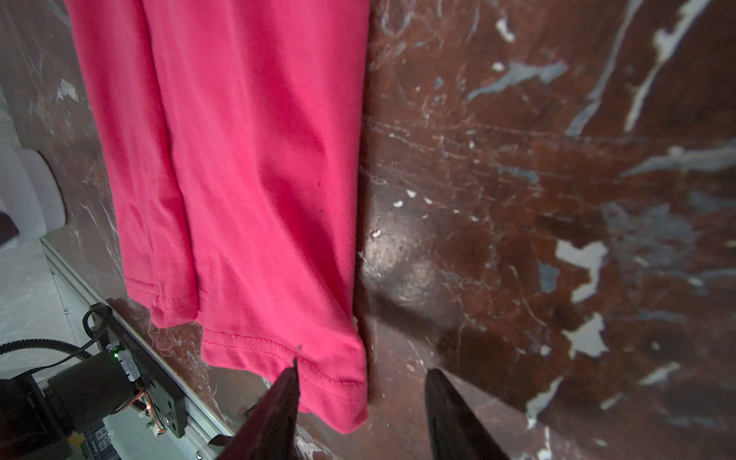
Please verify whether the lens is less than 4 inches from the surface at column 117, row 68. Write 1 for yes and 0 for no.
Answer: 0
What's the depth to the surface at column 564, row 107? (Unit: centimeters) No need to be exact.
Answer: 6
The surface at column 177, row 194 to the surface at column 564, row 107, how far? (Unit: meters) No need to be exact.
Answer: 0.18
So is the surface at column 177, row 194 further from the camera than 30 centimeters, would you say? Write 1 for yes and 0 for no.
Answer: 0
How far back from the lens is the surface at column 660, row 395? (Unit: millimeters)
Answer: 70
